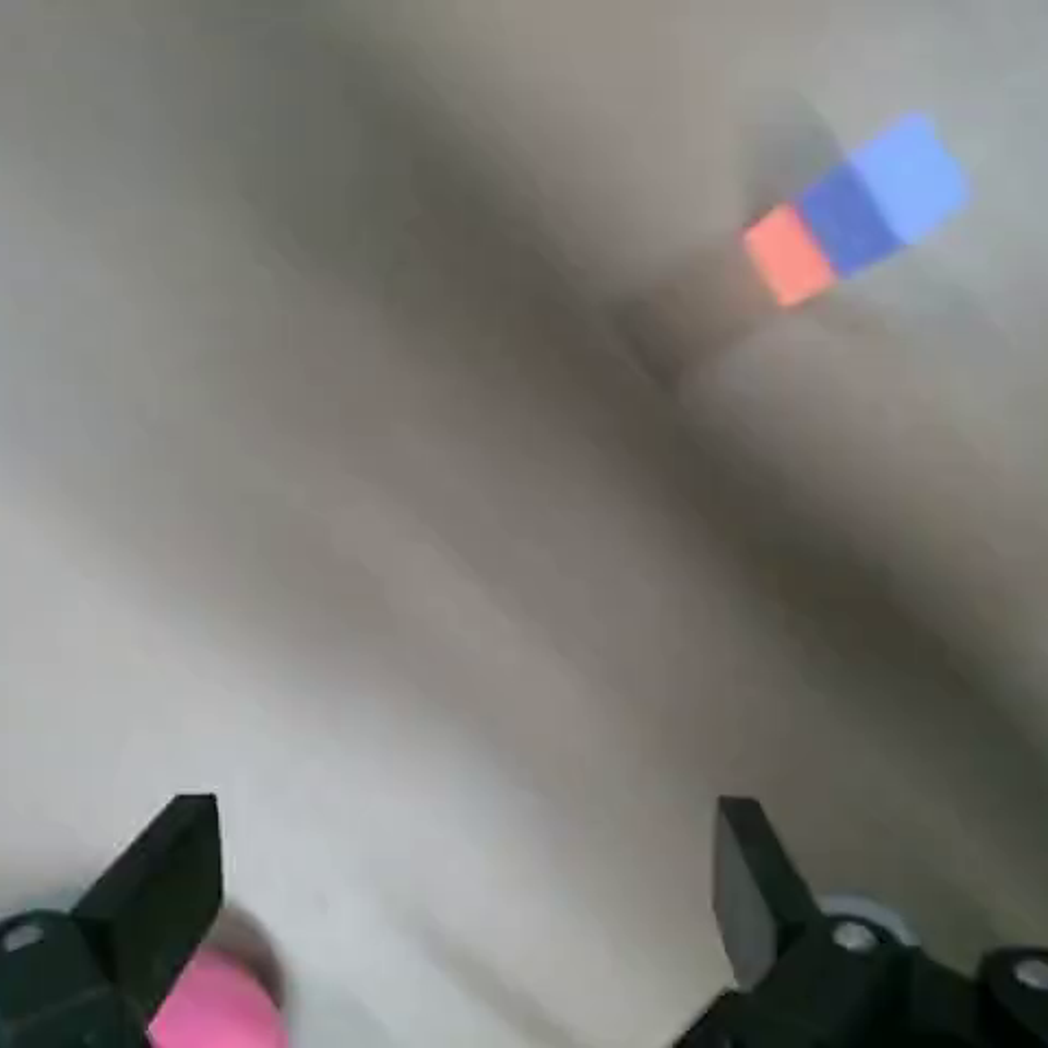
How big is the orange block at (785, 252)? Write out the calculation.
True size ≈ 6.0 cm
Opposite edges: (764, 220), (812, 295)
Size in pixels = √((812 - 764)² + (295 - 220)²) = 89 px
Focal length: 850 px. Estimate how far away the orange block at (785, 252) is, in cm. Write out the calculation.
Depth = focal length × true size / size in pixels = 850 × 6.0 / 89 = 57.3 cm
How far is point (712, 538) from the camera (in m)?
0.576
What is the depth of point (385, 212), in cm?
52.7
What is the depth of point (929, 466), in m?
0.624
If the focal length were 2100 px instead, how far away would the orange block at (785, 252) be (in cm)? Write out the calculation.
Depth = focal length × true size / size in pixels = 2100 × 6.0 / 89 = 141.6 cm
